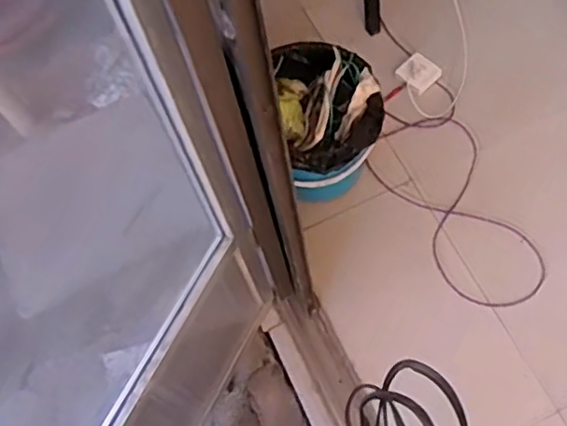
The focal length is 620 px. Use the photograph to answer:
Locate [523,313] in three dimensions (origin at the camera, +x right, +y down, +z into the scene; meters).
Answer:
(0.511, 0.213, 1.226)

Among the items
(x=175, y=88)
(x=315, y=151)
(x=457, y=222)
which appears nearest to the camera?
(x=175, y=88)

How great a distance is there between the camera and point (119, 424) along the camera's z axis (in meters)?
0.904

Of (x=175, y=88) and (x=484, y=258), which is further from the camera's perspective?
(x=484, y=258)

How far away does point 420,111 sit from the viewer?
4.881ft

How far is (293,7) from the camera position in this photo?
1.758 metres

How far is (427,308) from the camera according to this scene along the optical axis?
1284 mm

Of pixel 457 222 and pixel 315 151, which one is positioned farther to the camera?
pixel 457 222

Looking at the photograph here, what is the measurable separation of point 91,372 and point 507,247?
3.325 ft

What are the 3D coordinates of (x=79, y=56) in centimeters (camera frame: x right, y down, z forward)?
(-54.5, -43.3, 188.1)

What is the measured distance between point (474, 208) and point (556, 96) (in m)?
0.364

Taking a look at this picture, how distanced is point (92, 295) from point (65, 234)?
214mm

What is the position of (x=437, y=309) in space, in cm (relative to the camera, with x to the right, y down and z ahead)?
(33.7, 20.9, 127.9)

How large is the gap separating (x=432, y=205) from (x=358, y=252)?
206 mm

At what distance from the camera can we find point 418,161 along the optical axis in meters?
1.427

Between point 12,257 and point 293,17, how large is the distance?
3.226 ft

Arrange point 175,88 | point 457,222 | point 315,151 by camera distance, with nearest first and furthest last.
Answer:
point 175,88 < point 315,151 < point 457,222

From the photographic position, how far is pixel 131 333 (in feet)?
4.946

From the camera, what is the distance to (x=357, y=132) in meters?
1.227

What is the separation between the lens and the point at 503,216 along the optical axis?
1339 millimetres

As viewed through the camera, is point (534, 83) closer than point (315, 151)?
No

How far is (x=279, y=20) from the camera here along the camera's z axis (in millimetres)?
1797

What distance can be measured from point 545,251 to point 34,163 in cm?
139.9
